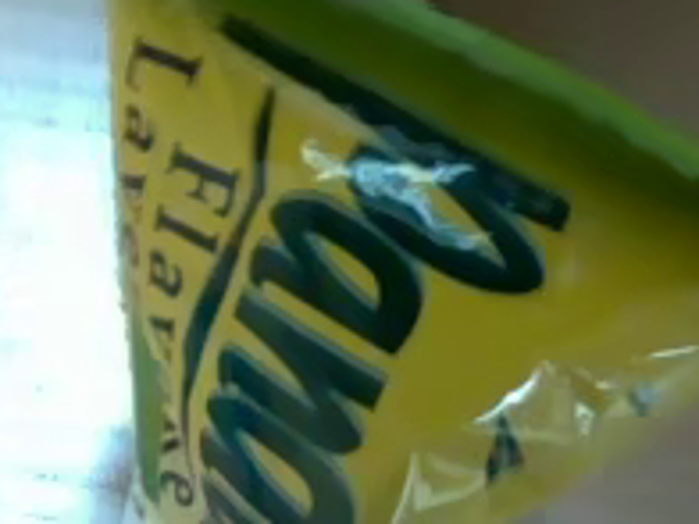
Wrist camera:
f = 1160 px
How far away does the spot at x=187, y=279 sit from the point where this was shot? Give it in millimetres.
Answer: About 77 mm.
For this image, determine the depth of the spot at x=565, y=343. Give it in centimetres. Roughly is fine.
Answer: I'd estimate 7 cm.
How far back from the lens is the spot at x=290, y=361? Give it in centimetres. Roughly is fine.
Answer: 8 cm, roughly.
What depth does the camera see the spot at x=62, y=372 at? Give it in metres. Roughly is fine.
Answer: I'd say 0.15 m.
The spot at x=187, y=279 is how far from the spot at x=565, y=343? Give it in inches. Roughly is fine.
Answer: About 1 in, straight-line.
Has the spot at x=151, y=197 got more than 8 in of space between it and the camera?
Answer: nope
